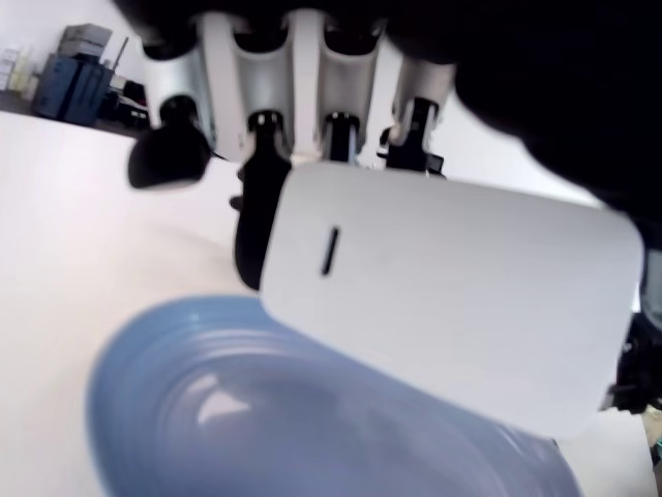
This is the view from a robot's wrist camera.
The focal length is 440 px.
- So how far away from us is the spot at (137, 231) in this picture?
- 27.6 centimetres.
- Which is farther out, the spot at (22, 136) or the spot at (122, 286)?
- The spot at (22, 136).
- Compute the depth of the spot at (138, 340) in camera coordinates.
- 15.9 centimetres.
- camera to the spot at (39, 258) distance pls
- 17.9 centimetres.
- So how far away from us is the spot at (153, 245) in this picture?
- 26.5 centimetres.
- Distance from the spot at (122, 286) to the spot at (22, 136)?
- 34.4 centimetres.
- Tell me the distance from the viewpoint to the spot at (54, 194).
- 26.7 centimetres.
